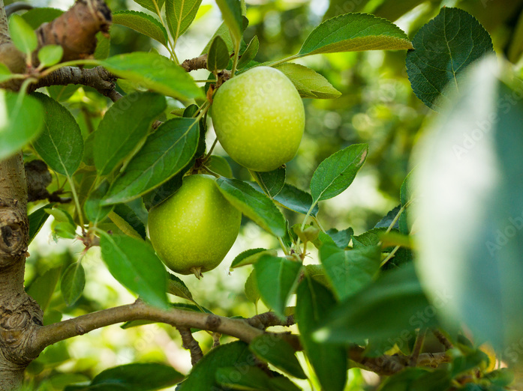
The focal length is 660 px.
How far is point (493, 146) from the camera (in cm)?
29.8
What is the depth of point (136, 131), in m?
0.427
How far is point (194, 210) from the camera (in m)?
0.485
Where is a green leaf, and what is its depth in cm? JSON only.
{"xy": [316, 351], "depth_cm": 37.3}
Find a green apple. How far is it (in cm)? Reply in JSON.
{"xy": [259, 118], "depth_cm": 45.3}
